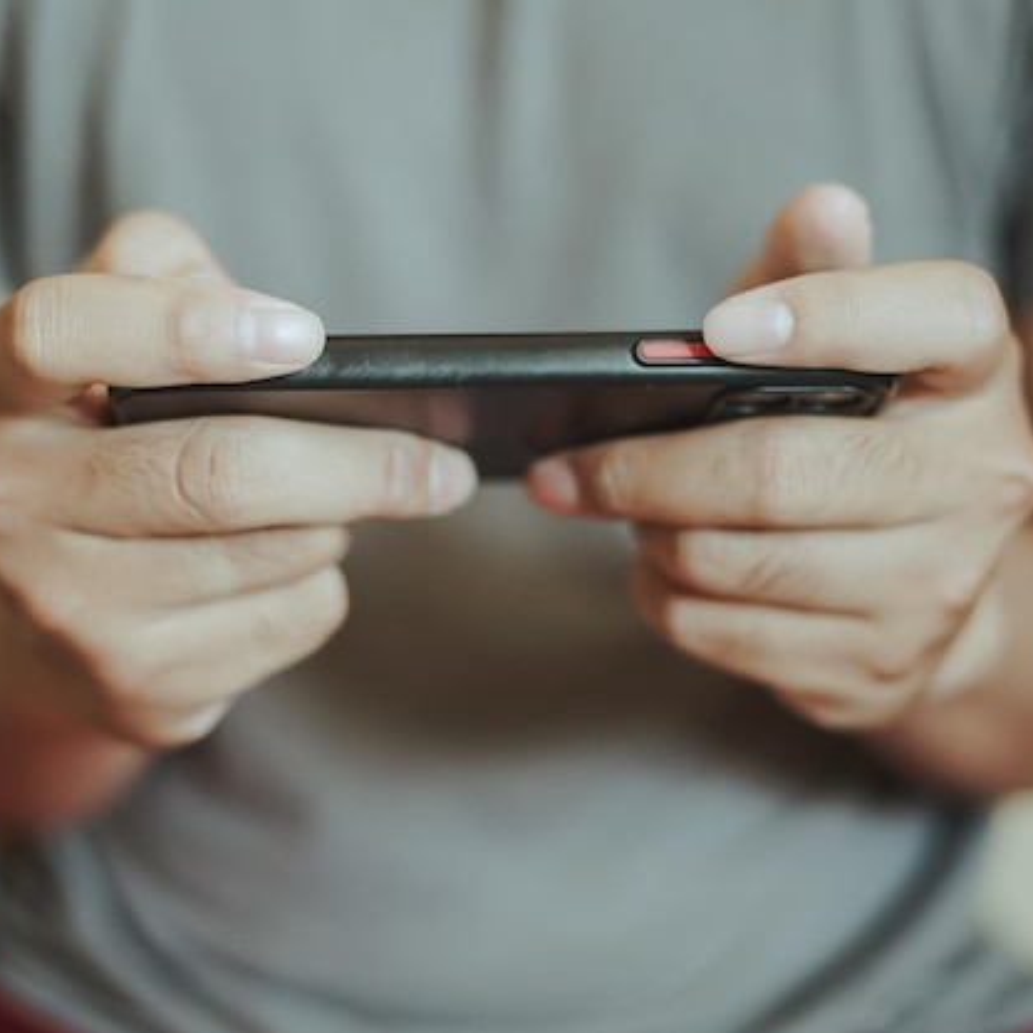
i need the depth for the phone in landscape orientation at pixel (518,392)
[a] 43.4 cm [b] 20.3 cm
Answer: a
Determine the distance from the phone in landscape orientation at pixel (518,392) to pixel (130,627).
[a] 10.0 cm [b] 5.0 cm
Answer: a
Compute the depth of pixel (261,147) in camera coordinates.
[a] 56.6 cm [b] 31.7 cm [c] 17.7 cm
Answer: a
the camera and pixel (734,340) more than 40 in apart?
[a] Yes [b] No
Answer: b
